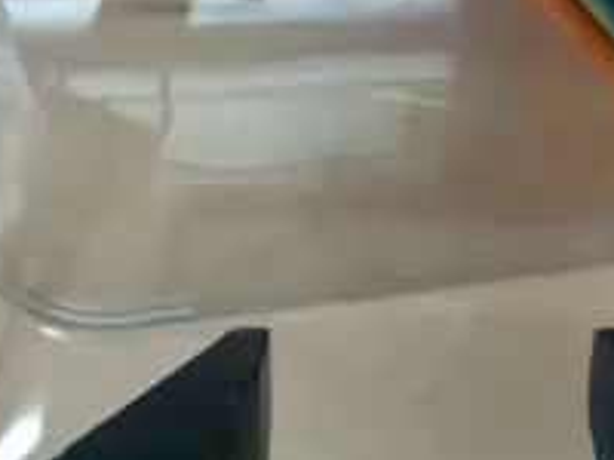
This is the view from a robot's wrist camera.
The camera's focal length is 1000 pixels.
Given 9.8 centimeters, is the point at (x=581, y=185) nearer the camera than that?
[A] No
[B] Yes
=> [A] No
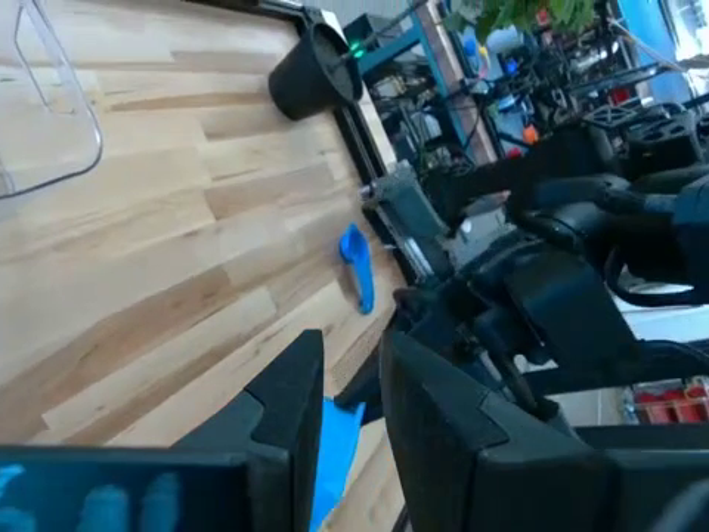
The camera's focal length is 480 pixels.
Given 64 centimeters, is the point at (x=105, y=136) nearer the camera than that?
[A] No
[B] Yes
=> [B] Yes
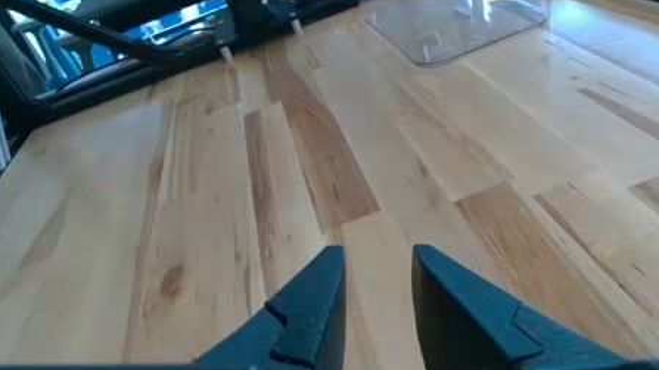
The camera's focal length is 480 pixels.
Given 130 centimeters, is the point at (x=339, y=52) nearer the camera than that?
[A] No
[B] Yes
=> [B] Yes
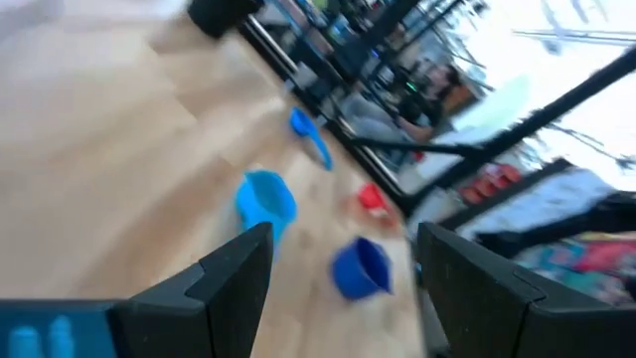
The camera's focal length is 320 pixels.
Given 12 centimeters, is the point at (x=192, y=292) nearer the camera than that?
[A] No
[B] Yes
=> [B] Yes
